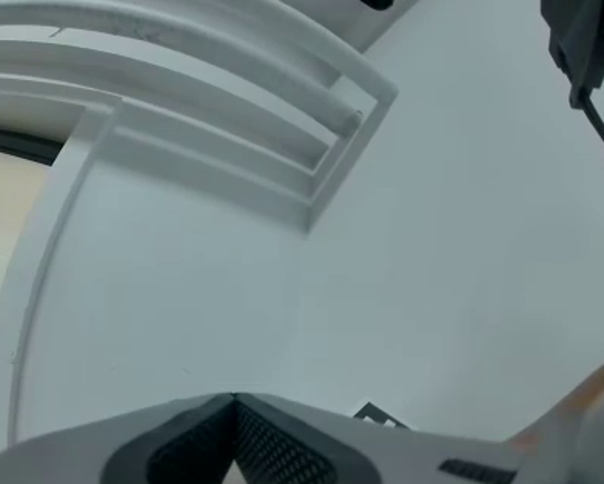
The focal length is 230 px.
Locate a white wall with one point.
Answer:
[461, 228]

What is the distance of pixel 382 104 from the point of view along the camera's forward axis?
3.031 ft

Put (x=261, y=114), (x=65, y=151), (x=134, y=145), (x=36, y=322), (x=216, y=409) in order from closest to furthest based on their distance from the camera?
(x=216, y=409) < (x=36, y=322) < (x=65, y=151) < (x=134, y=145) < (x=261, y=114)

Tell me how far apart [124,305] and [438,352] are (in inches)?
33.35

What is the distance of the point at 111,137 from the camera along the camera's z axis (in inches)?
26.06

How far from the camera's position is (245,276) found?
836mm

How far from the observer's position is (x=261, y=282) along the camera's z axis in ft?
2.852

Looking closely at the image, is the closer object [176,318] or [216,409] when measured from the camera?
[216,409]

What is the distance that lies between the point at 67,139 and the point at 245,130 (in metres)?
0.841

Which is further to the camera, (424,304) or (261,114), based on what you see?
(261,114)

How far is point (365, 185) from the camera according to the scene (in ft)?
2.871

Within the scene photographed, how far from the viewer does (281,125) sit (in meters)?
1.088

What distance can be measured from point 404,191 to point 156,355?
0.913 m

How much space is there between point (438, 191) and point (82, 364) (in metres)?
1.118

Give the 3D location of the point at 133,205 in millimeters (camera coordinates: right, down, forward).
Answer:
(-554, -145, 651)

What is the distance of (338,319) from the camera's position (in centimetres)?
74.5

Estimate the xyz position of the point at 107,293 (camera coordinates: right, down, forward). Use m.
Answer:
(-0.578, 0.141, 0.522)

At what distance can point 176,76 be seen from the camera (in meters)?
0.792
